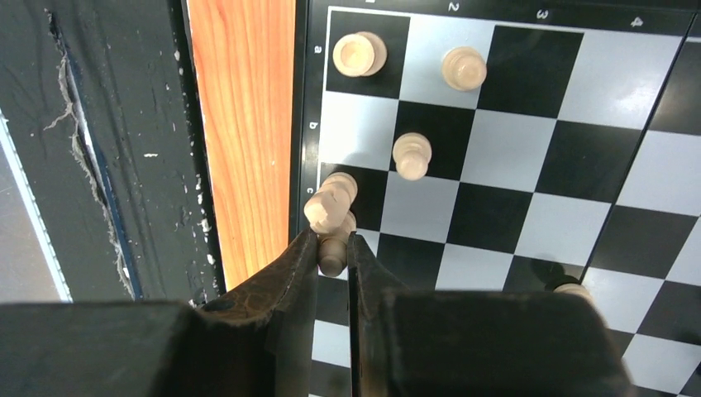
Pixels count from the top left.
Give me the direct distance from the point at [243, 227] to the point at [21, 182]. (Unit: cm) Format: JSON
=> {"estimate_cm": 15.0}
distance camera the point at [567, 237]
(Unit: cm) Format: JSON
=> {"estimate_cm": 15.7}
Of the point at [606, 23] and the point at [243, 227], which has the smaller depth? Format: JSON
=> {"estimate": "point at [606, 23]"}
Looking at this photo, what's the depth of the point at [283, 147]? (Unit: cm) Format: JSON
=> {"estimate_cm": 18.4}
